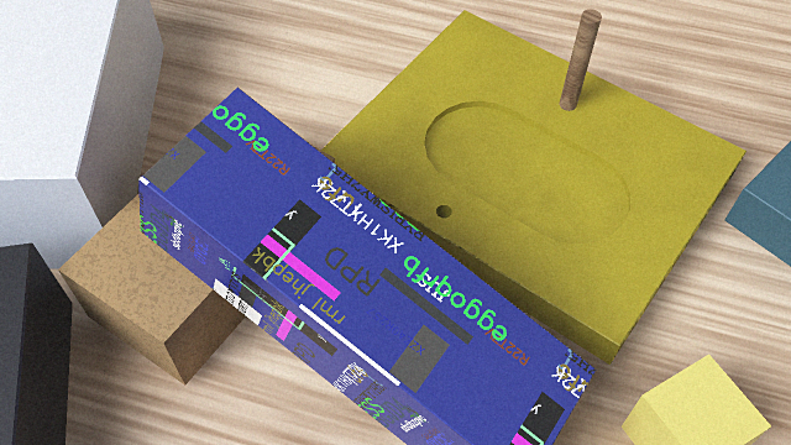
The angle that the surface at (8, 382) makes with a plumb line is 90 degrees.
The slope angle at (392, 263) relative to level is 18 degrees.
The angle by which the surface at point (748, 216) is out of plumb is 0 degrees.
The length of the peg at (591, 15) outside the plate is 5.7 centimeters.
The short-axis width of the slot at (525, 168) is 5.4 centimeters.
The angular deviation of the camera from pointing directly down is 34 degrees.
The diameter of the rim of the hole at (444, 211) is 0.7 centimeters.
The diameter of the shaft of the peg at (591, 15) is 0.9 centimeters.
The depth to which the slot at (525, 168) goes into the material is 0.4 centimeters.
